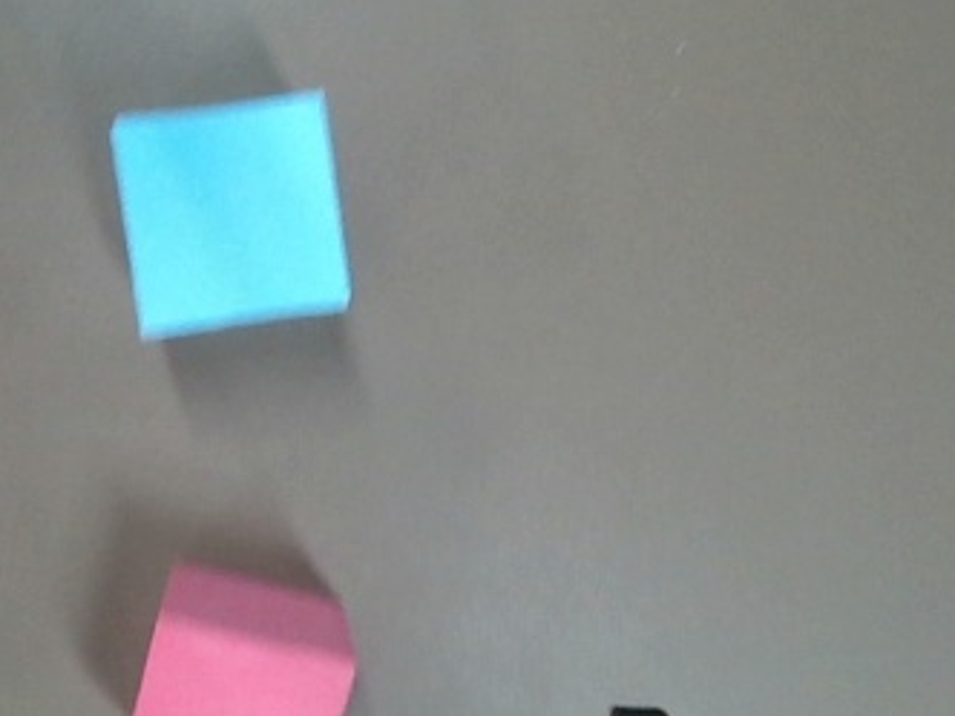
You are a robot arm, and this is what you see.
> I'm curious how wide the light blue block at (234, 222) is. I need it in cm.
6.0 cm
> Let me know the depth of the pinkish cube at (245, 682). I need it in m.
0.320 m
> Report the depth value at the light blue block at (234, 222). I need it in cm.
31.0 cm
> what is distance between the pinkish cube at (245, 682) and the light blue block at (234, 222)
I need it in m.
0.131 m
